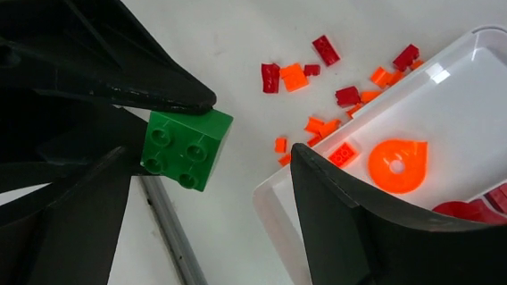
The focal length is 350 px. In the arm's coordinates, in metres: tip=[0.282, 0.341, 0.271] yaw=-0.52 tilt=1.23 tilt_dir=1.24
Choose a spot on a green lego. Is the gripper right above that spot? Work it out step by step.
Green lego: at (182, 144)
Spot straight below the gripper: (210, 152)
Error right in the picture: about -0.007 m
Error up in the picture: about 0.003 m
Picture right, in the arm's axes = (cos(yaw), sin(yaw)) = (cos(-0.52), sin(-0.52)) = (0.868, -0.497)
Picture up, in the arm's axes = (-sin(yaw), cos(yaw)) = (0.497, 0.868)
Move = error right * picture right + error up * picture up = -0.007 * (0.868, -0.497) + 0.003 * (0.497, 0.868) = (-0.005, 0.006) m
New position = tip + move = (0.282, 0.341) + (-0.005, 0.006) = (0.277, 0.347) m
Distance to move = sqrt((-0.005)^2 + 0.006^2) = 0.008 m
Lined up (within 0.02 m)? 0.008 < 0.02, so yes
